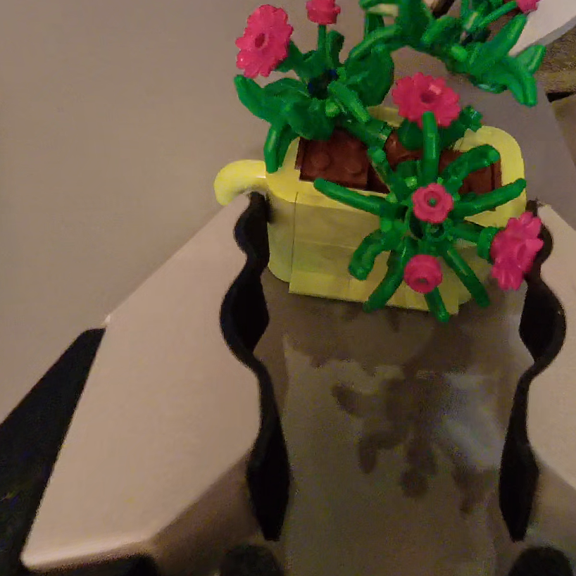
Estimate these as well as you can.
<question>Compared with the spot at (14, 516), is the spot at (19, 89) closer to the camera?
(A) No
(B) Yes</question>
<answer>A</answer>
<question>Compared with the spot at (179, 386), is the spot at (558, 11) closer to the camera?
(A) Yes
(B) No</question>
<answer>B</answer>
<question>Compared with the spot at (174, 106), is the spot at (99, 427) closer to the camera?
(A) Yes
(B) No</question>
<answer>A</answer>
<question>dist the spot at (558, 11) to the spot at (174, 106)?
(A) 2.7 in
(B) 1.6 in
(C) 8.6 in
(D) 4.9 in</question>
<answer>D</answer>
